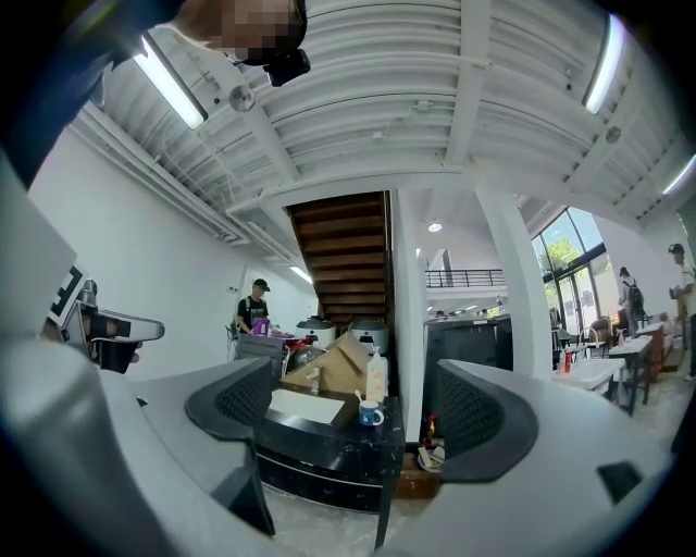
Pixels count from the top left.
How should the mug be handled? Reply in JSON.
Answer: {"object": "mug", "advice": "Grip it gently and keep it upright, so that what's inside doesn't tip out"}
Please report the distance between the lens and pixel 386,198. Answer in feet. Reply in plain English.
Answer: 6.1 feet or so.
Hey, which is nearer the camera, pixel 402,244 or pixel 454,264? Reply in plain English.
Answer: That would be pixel 402,244.
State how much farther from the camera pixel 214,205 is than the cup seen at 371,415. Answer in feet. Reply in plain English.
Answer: by 4.5 feet
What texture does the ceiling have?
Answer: Ridged, with parallel corrugations
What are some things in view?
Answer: Table, mug, white bottle, stairs, people, ceiling lights
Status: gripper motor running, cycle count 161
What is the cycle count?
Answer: 161 cycles
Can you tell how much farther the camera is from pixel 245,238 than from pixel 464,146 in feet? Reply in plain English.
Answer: My estimate is 3.9 feet.
